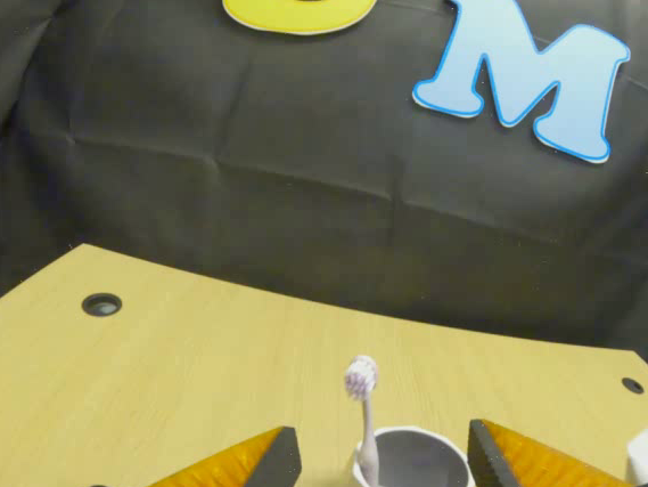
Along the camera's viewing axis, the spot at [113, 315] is 41.7 cm out.
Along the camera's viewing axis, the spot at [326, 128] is 56.2 cm out.
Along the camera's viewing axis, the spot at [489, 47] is 47.8 cm out.
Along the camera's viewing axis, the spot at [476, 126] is 53.3 cm out.
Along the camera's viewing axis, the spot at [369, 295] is 66.1 cm out.
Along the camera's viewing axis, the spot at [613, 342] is 63.7 cm out.
